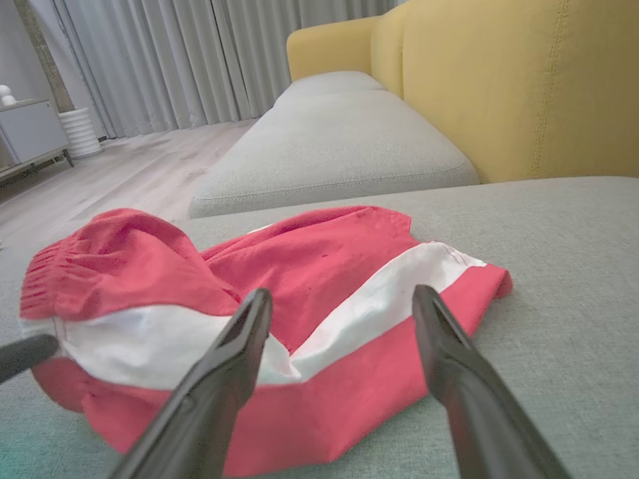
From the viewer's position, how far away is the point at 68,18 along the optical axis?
3327 millimetres

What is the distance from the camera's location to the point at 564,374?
17.9cm

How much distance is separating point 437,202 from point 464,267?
169mm

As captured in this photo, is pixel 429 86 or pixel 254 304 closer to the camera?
pixel 254 304

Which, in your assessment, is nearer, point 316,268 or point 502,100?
point 316,268

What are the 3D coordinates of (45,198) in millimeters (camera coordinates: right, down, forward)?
(-1591, -235, 2129)

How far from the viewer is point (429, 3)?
1.093m

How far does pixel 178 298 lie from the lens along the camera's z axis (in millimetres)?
166

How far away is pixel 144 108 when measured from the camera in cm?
365.6

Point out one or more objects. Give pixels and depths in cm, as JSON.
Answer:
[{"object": "garment", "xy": [307, 270], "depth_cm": 22.8}]

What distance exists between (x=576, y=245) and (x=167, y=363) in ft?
1.012

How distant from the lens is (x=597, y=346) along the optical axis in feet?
0.628

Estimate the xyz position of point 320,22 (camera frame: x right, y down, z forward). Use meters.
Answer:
(0.011, -1.934, 3.312)

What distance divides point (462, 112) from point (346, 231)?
27.08 inches

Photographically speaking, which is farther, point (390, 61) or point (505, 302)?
point (390, 61)

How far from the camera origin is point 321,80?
2.203 metres

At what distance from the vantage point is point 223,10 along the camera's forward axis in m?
3.286

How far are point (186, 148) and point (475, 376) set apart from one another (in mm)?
3010
